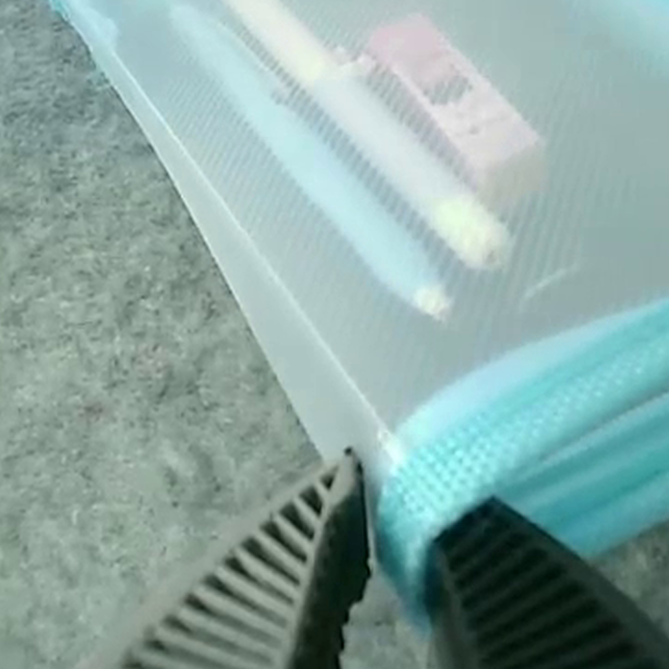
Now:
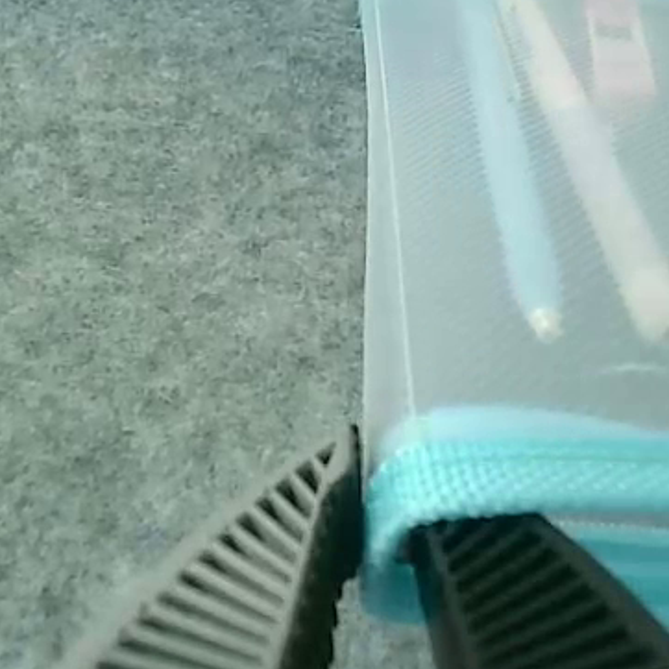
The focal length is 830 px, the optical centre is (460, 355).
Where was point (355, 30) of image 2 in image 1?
[63, 66]
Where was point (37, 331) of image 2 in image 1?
out of view
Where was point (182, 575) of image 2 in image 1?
on the gripper
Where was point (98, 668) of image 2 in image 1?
on the gripper
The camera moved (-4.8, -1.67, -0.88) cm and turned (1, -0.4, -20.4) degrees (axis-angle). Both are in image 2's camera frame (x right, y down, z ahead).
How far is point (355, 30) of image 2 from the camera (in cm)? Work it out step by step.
In image 1: (63, 66)
Lens distortion: small
Without the rotation = (63, 66) rotated by (-1, 0.4, 20.4) degrees = (194, -35)
Disparity in x = 194 − 355 = -161 px
Pixels from centre = 194 − 460 = -266 px
Depth = (focal length × move right − pixels from centre × move ahead) / disparity = (830 × (-4.8) − (-266) × (-0.88)) / (-161) = (-3984 − 234.08) / (-161) = -4218.08 / (-161) = 26.2 cm
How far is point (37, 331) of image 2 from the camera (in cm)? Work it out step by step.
In image 1: out of view, so can't triangulate
Depth ≈ 21.4 cm
